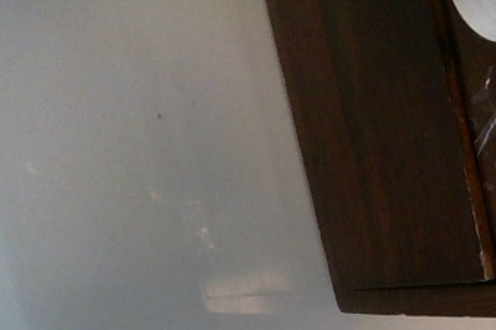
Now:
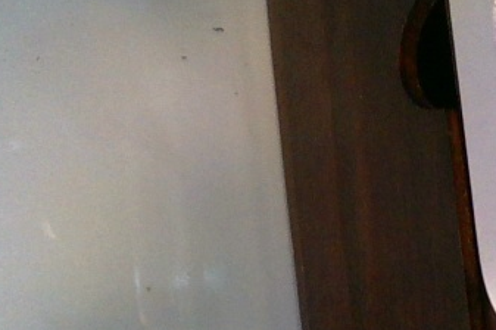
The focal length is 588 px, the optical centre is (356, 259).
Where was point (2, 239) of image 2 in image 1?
[22, 72]
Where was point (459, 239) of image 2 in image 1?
out of view
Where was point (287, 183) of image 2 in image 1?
[272, 18]
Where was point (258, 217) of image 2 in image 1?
[249, 51]
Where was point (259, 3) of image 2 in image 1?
out of view
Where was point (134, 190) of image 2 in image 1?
[133, 27]
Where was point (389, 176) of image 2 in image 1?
out of view
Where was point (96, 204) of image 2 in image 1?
[100, 39]
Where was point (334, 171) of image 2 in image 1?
out of view
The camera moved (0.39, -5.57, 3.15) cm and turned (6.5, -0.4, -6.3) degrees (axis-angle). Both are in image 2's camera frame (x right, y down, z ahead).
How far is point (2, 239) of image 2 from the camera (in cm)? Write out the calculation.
In image 1: (22, 72)
Lens distortion: small
Without the rotation = (22, 72) rotated by (-6.5, 0.4, 6.3) degrees = (56, 110)
Disparity in y = 110 - 239 = -129 px
Pixels from centre = 110 - 259 = -149 px
Depth = (focal length * move down - pixels from centre * move ahead) / disparity = (588 * (-5.57) - (-149) * 3.15) / (-129) = (-3275.16 - (-469.35)) / (-129) = -2805.81 / (-129) = 21.8 cm
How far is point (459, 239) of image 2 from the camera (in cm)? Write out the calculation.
In image 1: out of view, so can't triangulate
Depth by eye: about 17.4 cm
